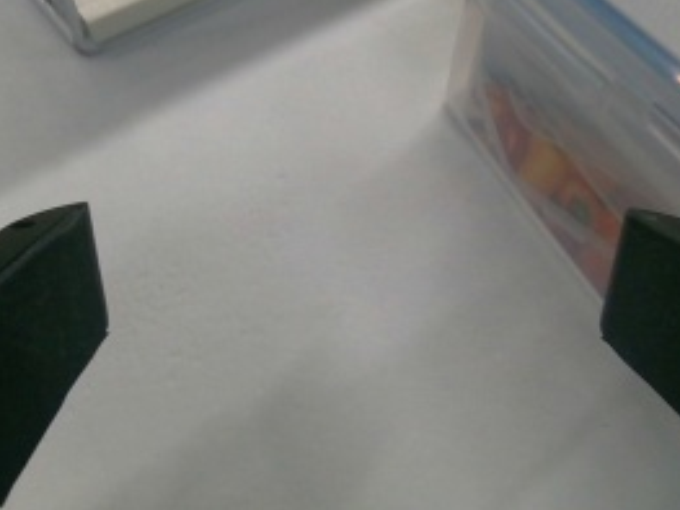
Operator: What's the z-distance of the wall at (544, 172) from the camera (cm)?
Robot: Estimated at 15.8 centimetres.
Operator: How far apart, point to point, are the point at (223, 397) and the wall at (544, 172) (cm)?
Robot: Roughly 10.5 centimetres.
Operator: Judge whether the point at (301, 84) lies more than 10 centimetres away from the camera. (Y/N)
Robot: Y
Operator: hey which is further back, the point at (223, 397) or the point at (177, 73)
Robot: My answer is the point at (177, 73).
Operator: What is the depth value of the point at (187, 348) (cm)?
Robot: Looks like 14.2 centimetres.
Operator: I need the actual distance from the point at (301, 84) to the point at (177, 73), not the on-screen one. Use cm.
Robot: Roughly 4.6 centimetres.
